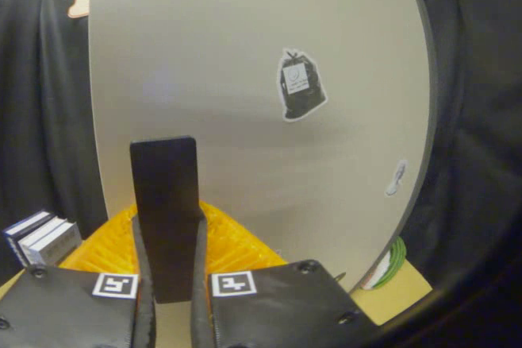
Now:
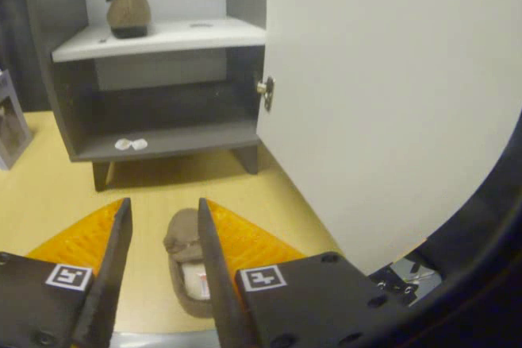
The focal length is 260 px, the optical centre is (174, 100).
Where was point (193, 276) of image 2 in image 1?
out of view
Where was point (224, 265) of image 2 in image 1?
on the gripper
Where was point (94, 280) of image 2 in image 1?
on the gripper
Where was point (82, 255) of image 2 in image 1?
on the gripper
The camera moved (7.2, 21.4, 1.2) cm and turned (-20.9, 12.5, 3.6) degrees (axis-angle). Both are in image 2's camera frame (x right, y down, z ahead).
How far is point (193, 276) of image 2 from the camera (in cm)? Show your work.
In image 1: out of view, so can't triangulate
Depth by eye ≈ 30.7 cm
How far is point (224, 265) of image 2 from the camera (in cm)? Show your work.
In image 1: it moves with the camera, so can't triangulate
Depth by eye ≈ 7.5 cm
